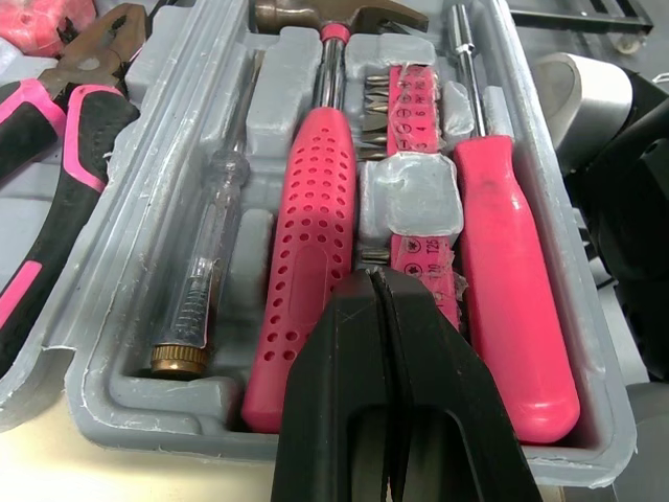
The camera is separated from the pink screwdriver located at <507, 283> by 3.9 inches.
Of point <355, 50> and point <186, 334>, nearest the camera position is point <186, 334>.
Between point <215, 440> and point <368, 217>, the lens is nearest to point <215, 440>.
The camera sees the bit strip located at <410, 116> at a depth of 5.3 inches.
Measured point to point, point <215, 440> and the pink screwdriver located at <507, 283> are 2.9 inches apart.
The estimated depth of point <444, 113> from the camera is 5.5 inches.
